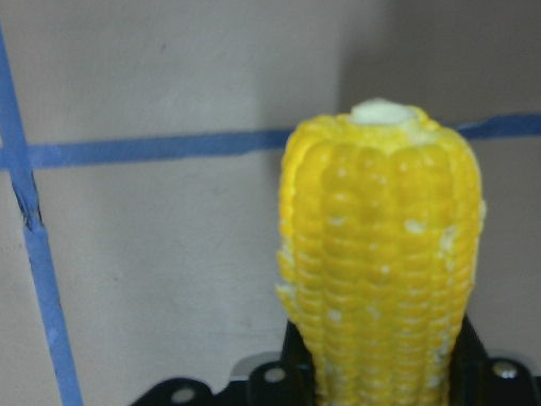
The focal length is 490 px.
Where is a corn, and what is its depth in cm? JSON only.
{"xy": [383, 204], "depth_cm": 10.6}
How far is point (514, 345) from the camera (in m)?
0.240
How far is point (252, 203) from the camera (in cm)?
21.4
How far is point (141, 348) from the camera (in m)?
0.231
